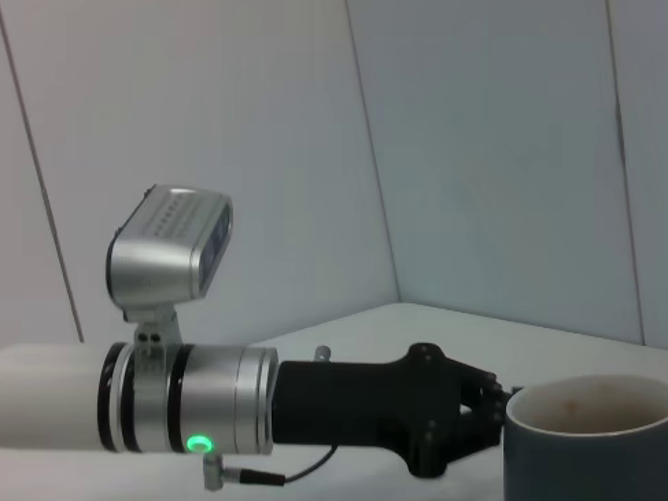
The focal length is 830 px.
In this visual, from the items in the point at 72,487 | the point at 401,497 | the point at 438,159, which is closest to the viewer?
the point at 401,497

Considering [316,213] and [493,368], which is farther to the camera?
[316,213]

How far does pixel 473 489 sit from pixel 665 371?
22.6cm

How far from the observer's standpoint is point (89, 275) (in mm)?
926

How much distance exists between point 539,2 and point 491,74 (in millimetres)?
97

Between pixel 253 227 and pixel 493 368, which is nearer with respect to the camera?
pixel 493 368

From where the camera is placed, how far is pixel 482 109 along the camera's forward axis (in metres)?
0.847

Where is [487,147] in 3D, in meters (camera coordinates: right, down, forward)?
(0.158, -0.106, 0.851)

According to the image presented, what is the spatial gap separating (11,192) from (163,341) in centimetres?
51.6

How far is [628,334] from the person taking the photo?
0.723m

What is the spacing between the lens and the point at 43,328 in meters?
0.906

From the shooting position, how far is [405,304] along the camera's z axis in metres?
1.070

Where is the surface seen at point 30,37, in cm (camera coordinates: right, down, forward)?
(-31.2, -21.9, 89.5)

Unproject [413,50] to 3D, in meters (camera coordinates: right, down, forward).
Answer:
(0.089, -0.224, 0.938)

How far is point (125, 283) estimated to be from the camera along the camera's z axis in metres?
0.422

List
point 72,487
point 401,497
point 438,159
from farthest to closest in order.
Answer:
point 438,159 > point 72,487 > point 401,497

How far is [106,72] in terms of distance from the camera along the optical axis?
92.8 centimetres

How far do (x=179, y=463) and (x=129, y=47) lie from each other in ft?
1.595

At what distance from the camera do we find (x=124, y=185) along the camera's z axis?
94.0 cm

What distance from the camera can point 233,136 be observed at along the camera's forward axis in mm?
994

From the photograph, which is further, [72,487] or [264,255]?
[264,255]

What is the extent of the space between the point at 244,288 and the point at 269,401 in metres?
0.563

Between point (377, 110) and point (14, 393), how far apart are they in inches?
26.54
